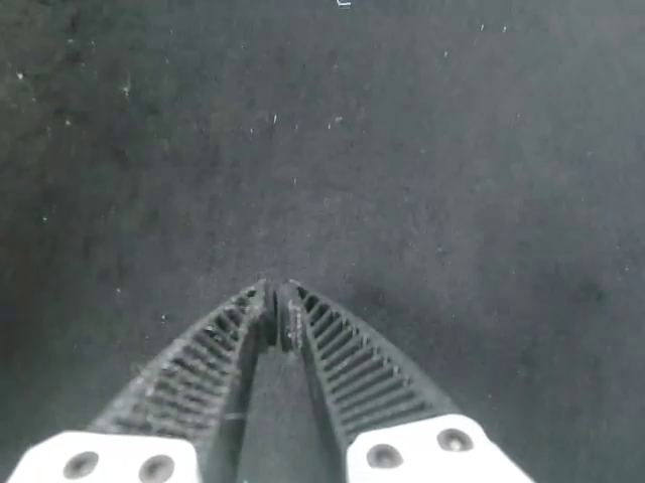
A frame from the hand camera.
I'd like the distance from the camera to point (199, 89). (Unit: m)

0.195 m.

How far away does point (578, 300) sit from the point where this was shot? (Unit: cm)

18.0 cm.

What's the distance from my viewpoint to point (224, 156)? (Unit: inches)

7.3 in.

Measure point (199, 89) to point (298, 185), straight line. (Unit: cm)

6.2 cm.

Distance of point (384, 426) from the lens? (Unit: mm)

83 mm.

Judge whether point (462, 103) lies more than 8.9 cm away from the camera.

Yes.

